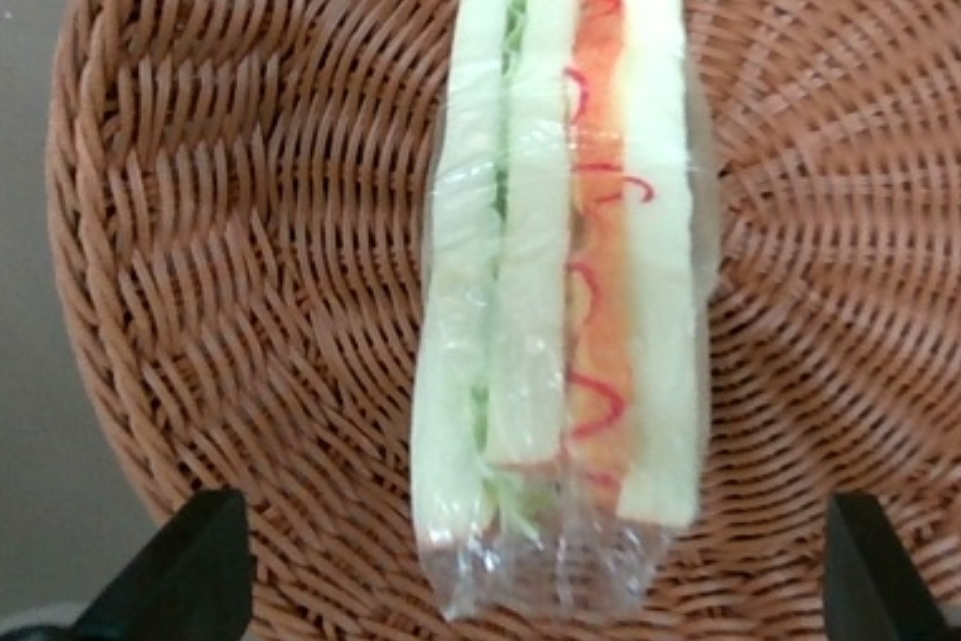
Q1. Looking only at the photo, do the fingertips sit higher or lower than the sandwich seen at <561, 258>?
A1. Lower.

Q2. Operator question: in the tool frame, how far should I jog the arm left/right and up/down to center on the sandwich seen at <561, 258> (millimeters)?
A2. 2 millimeters right and 39 millimeters up.

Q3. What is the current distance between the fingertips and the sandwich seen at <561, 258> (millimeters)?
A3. About 42 millimeters.

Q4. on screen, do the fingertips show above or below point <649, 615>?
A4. Above.

